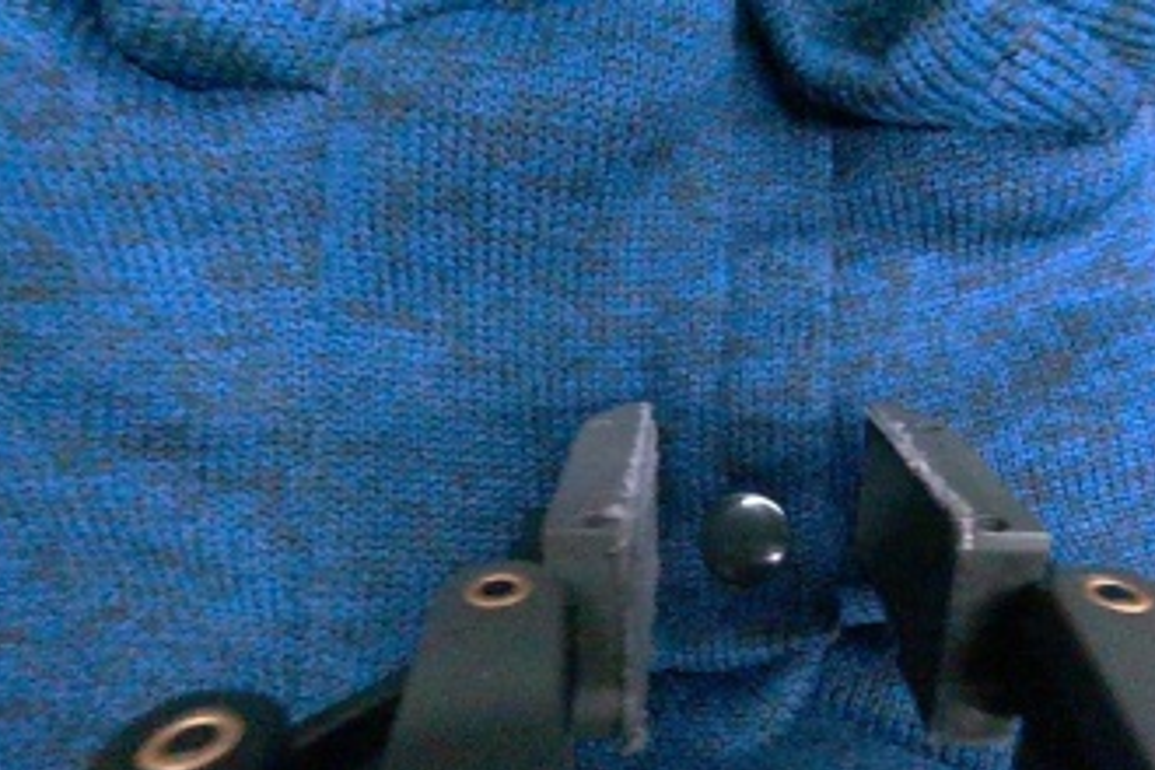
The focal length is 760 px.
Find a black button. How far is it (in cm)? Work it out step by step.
Pixel: (747, 533)
Edge pixels: (743, 491), (743, 586)
Apparent size = 586 - 491 = 95 px
Real size ~ 1.3 cm
Depth = focal length * real size / apparent size = 760 * 1.3 / 95 = 10.4 cm
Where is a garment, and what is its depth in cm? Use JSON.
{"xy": [386, 299], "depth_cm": 10.1}
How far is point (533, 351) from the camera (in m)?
0.103
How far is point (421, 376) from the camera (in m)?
0.102
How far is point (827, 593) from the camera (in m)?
0.103
